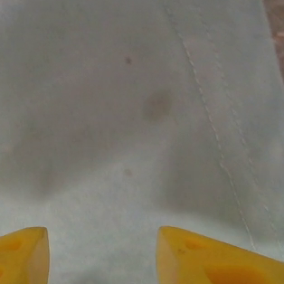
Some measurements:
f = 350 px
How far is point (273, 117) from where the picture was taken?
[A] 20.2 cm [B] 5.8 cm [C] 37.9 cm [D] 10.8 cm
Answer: [D]
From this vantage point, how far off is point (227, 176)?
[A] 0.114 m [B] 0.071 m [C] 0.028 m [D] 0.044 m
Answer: [A]
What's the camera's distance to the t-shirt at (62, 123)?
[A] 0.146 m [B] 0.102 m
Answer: [B]
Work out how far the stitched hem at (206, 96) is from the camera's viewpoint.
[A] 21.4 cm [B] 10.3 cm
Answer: [B]
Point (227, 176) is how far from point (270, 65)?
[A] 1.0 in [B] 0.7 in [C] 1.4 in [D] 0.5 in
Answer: [C]
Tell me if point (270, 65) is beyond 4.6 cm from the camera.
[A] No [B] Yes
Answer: [B]
